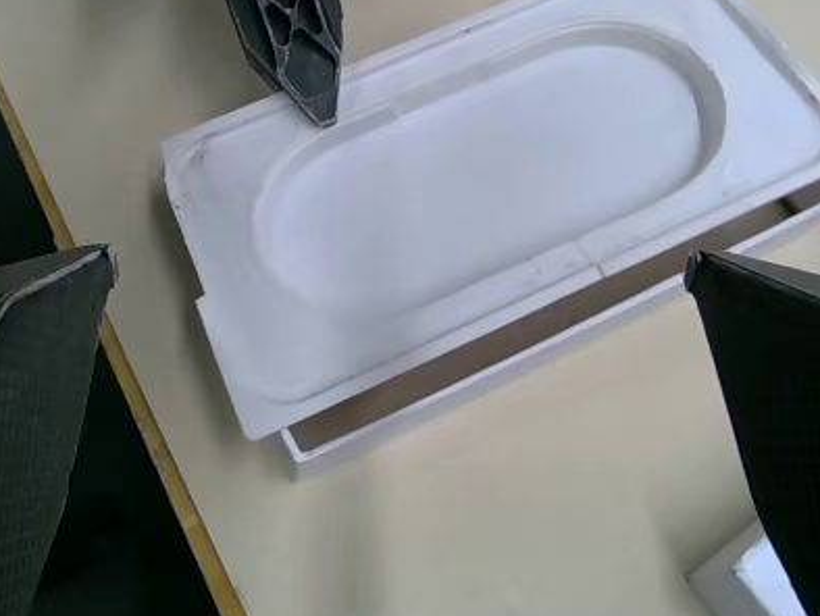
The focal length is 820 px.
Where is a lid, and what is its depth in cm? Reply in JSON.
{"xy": [544, 144], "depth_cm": 22.3}
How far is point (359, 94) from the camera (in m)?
0.23
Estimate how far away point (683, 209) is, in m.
0.21
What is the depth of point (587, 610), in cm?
19.4
